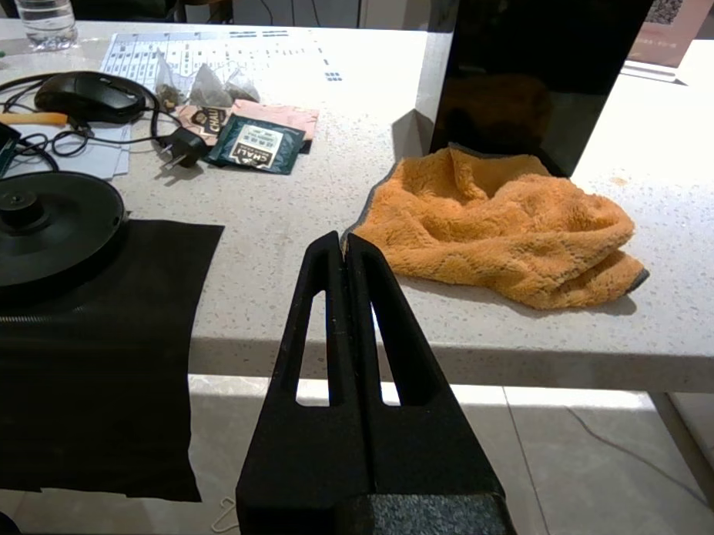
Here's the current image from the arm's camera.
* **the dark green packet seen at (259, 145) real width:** 74 mm.
